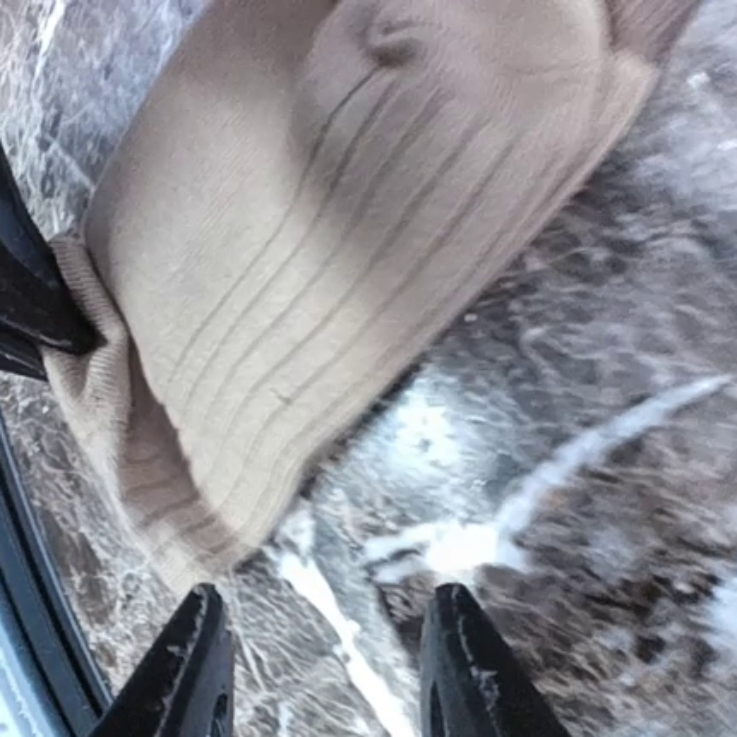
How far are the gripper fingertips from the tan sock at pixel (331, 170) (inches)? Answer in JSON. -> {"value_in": 2.8}
